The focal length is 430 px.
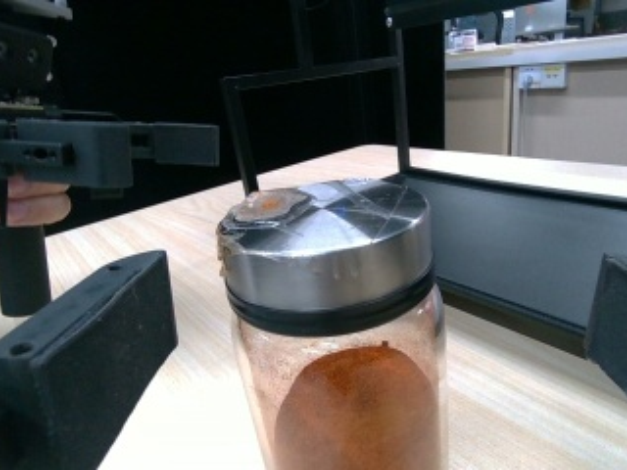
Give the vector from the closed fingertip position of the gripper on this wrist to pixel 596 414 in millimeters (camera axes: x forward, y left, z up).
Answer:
(52, -99, -64)

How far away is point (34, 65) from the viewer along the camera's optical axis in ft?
0.807

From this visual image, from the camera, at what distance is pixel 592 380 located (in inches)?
7.07

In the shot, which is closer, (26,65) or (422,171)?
(26,65)

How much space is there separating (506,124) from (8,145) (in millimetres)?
1825

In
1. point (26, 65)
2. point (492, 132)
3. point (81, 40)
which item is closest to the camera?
point (26, 65)

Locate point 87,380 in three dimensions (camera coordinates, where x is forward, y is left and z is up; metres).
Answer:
(0.067, 0.035, -0.023)

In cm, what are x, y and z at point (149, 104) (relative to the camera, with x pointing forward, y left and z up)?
(136.3, 51.1, 40.9)

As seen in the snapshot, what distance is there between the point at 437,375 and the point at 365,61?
1.328 feet

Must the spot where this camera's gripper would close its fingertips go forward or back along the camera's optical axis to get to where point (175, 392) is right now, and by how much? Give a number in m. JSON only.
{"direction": "forward", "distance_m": 0.113}

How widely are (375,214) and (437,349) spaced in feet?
0.129

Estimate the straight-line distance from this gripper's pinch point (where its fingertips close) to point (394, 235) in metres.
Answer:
0.025

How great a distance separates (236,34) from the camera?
1.469 m

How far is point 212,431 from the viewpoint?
0.197 m

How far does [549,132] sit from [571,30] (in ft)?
13.359

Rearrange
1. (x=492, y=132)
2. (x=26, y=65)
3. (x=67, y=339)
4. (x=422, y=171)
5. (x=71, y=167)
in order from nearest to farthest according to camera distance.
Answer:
(x=67, y=339) → (x=71, y=167) → (x=26, y=65) → (x=422, y=171) → (x=492, y=132)

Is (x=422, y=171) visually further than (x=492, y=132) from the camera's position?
No

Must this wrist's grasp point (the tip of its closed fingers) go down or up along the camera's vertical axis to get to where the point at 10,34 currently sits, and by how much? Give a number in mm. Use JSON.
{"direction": "up", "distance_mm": 112}

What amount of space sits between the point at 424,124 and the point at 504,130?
515 mm

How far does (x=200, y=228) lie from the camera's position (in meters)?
0.462

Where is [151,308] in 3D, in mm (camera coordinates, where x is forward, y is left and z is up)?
(87, 32, -15)

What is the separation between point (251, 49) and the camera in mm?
1518

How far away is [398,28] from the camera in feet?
1.467

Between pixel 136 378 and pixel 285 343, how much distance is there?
0.030m

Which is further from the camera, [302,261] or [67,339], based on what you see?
[302,261]

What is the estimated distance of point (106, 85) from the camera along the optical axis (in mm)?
1274

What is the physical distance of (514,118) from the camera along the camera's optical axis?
166.9 cm
